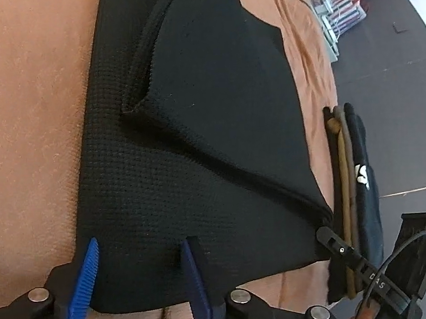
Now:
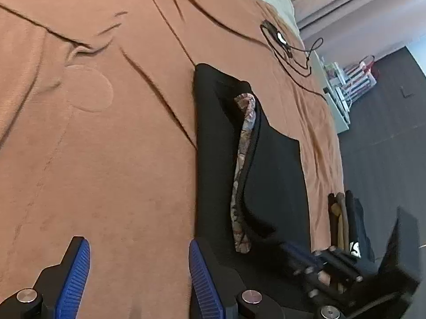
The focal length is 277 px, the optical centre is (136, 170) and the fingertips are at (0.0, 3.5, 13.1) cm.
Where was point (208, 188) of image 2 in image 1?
[114, 25]
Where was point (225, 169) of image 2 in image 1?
[150, 5]
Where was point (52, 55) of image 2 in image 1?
out of view
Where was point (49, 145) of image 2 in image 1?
out of view
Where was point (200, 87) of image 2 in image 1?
out of view
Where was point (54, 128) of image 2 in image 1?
out of view
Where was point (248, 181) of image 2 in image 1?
[175, 3]
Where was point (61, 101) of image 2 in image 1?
out of view
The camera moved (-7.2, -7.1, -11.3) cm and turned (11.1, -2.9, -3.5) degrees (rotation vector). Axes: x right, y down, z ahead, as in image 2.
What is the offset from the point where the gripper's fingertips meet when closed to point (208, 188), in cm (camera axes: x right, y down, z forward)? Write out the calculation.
Same point in image 1: (114, 25)
Lens distortion: too large to triangulate
Estimated depth ≈ 27.7 cm
Right of the camera ≈ 7.4 cm
Down from the camera ≈ 1.9 cm
Offset = (right, down, depth) - fingertips = (7.4, 1.9, 27.7) - (0.0, 3.5, 13.1) = (7.4, -1.6, 14.6) cm
Between the fingers? no
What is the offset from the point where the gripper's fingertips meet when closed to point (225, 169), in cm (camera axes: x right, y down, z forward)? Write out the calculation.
Same point in image 1: (150, 5)
Lens distortion: too large to triangulate
Estimated depth ≈ 29.3 cm
Right of the camera ≈ 9.8 cm
Down from the camera ≈ -0.1 cm
Offset = (right, down, depth) - fingertips = (9.8, -0.1, 29.3) - (0.0, 3.5, 13.1) = (9.8, -3.6, 16.2) cm
Between the fingers? no
